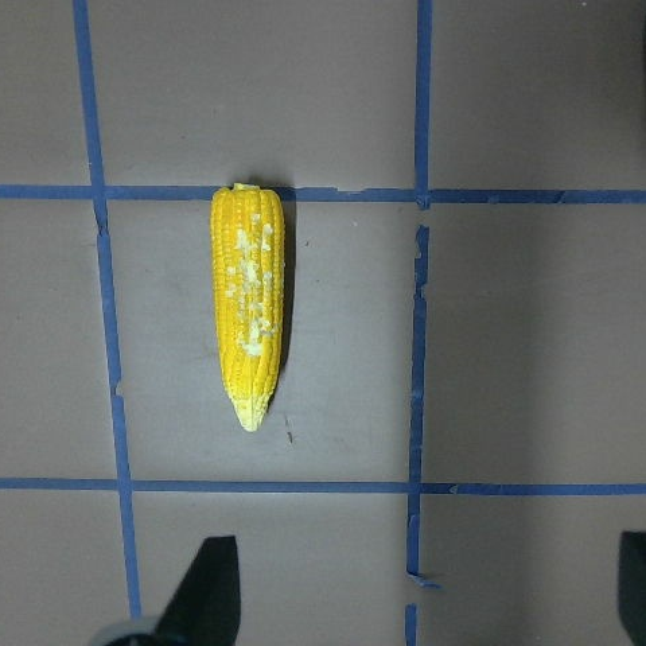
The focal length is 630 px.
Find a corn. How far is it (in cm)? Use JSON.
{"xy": [246, 221], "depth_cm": 42.2}
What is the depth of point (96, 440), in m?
0.518
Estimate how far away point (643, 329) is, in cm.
49.3
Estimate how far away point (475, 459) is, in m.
0.523
